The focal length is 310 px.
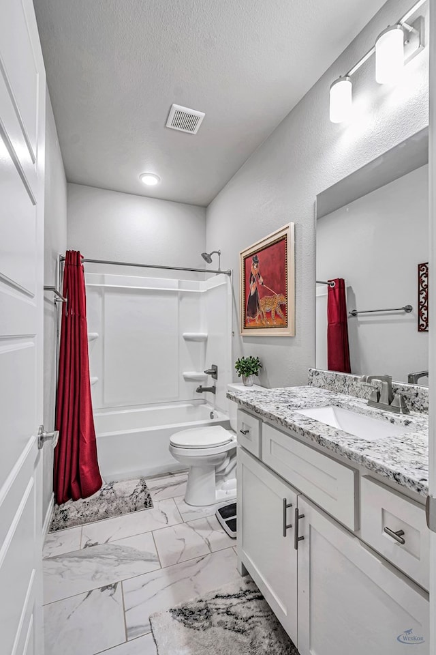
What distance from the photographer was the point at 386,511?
2.39ft

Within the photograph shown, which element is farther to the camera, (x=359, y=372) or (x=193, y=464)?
(x=193, y=464)

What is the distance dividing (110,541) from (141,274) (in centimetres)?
233

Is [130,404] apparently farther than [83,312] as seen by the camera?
Yes

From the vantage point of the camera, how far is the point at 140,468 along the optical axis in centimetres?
258

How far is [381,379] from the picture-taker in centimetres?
127

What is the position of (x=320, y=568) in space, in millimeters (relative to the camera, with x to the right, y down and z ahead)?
(310, 727, 942)

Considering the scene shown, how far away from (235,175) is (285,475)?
2.49 m

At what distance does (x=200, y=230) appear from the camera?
3520 mm

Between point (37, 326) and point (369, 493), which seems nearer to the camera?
point (369, 493)

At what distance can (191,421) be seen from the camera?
326 centimetres

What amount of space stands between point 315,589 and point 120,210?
128 inches

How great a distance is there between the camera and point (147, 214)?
328 cm

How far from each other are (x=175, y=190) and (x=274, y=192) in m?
1.34

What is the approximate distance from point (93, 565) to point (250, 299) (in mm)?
1909

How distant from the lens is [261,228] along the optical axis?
2.34 metres

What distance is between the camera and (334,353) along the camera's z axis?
5.30 feet

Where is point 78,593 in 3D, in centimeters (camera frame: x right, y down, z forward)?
(-65, 123, 144)

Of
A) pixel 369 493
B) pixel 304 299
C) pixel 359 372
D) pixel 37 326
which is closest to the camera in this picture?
pixel 369 493

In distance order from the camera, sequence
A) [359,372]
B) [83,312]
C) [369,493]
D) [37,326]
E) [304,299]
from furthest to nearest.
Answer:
[83,312], [304,299], [359,372], [37,326], [369,493]

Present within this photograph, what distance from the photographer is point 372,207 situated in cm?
141

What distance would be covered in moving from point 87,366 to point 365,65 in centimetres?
243

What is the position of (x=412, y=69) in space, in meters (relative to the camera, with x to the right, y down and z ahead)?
(0.76, -1.01, 1.22)
